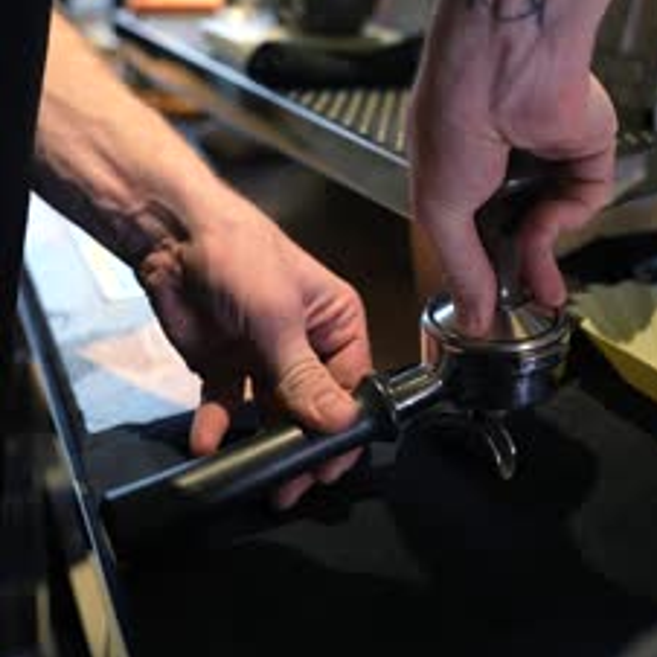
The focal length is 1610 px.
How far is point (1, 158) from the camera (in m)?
0.675
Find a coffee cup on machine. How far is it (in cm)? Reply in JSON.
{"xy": [327, 1], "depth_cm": 135.4}
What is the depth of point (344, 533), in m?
0.705
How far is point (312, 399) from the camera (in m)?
0.717
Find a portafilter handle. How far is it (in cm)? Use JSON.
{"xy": [260, 463], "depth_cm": 69.3}
